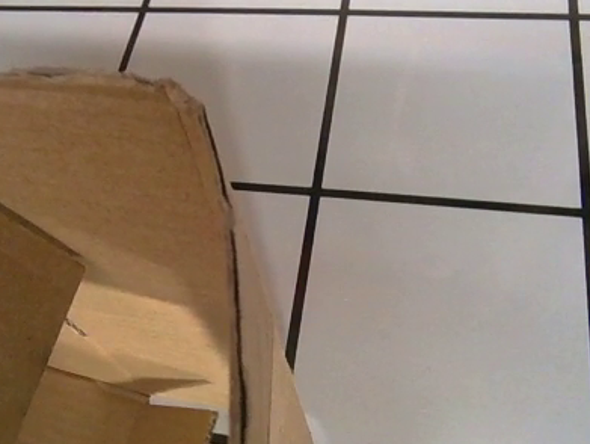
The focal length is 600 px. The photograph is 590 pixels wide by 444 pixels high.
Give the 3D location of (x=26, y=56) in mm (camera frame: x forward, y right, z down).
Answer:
(292, -134, -82)

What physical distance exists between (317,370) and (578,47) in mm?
179

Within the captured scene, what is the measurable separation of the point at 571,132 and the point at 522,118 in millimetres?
19

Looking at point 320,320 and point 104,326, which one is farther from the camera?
point 320,320

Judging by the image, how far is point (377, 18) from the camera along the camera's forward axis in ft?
0.94

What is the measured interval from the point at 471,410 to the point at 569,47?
0.540ft

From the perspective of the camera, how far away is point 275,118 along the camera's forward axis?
260mm

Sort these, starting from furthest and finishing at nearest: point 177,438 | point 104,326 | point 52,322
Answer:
point 177,438
point 104,326
point 52,322

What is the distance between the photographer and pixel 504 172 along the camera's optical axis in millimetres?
238

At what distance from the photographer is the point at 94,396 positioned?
200 millimetres

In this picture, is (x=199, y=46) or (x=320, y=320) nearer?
(x=320, y=320)

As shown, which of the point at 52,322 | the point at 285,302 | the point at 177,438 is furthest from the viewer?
the point at 285,302

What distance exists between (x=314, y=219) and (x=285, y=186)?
0.02 m

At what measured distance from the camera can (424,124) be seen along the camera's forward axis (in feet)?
0.83

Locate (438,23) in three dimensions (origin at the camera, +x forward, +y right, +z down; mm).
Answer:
(281, 64, -89)

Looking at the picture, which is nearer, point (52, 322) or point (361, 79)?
point (52, 322)

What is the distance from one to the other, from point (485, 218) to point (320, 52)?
0.353 ft

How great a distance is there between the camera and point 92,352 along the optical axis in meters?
0.18

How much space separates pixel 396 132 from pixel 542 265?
78mm

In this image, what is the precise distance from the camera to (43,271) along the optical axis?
0.387 ft

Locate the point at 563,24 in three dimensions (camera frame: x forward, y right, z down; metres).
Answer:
(0.274, 0.116, -0.085)

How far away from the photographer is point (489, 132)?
24.8cm

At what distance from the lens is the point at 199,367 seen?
0.522ft
